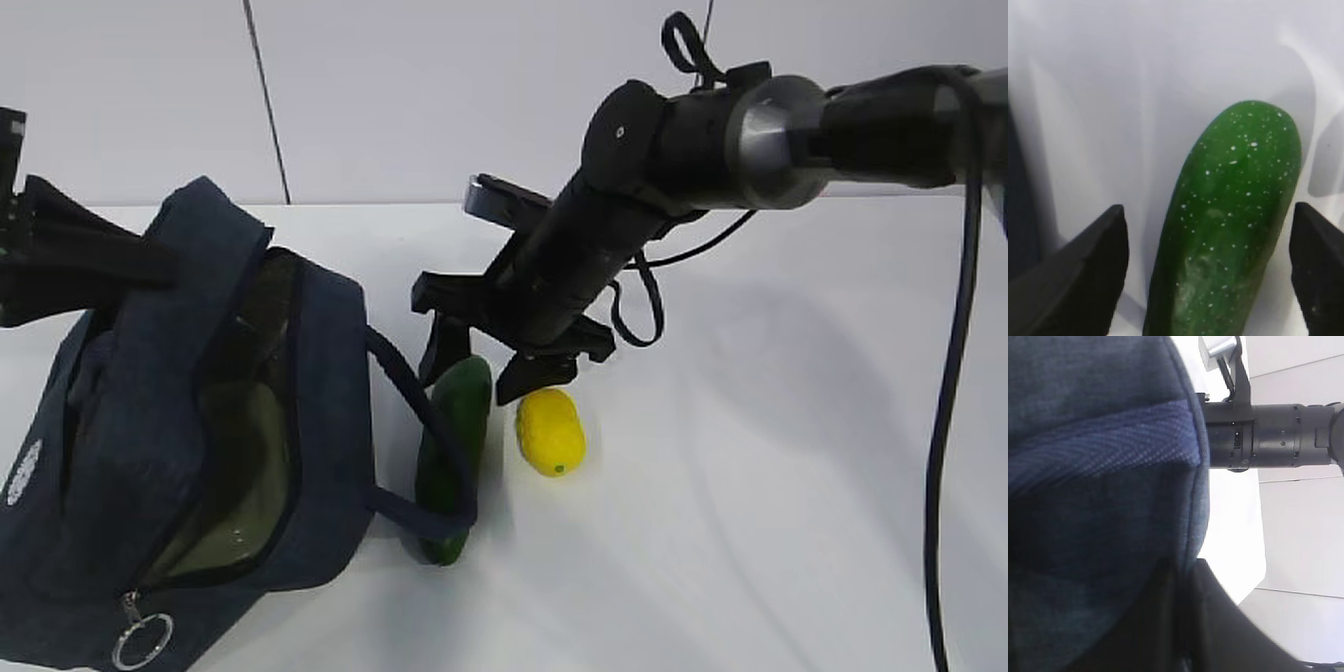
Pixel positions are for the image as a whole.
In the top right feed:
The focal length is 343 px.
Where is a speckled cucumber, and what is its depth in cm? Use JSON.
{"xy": [1230, 231], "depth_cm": 11.6}
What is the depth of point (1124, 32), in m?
0.165
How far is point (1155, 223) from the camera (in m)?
0.184
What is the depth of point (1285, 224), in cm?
14.5
